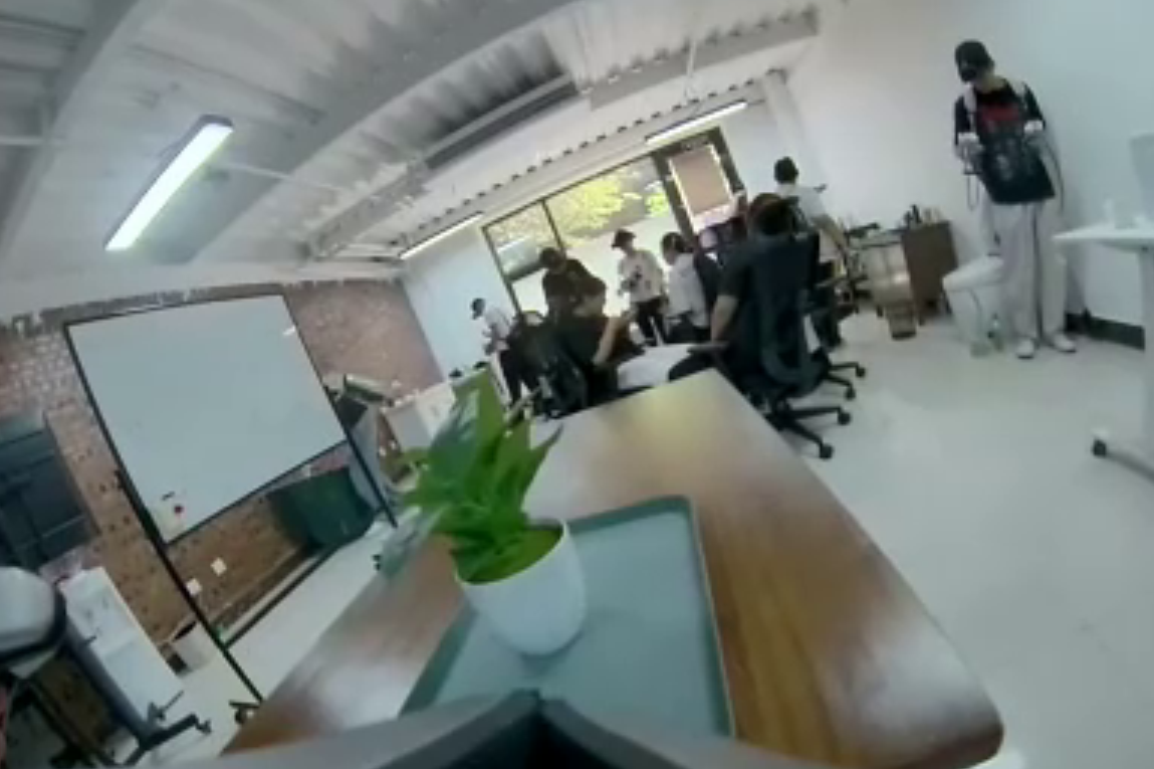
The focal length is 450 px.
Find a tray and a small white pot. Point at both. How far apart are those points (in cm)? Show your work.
Tray: pixel (646, 664), depth ≈ 31.4 cm
Small white pot: pixel (540, 604), depth ≈ 34.3 cm
Gap across the image ≈ 8.7 cm
Depth gap = 34.3 - 31.4 = 2.9 cm
Distance = √(gap across the image² + depth gap²) = √(8.7² + 2.9²) = 9.2 cm
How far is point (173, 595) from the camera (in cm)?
253.6
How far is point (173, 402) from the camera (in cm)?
155.0
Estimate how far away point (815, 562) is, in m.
0.331
